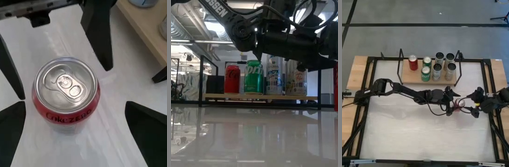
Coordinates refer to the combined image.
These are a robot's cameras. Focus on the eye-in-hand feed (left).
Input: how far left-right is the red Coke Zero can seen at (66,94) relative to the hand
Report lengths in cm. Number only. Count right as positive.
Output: -0.8
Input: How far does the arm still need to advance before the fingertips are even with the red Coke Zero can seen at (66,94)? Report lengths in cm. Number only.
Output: 1.6
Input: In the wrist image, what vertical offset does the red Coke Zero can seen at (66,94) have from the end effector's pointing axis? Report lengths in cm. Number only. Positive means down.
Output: -0.3
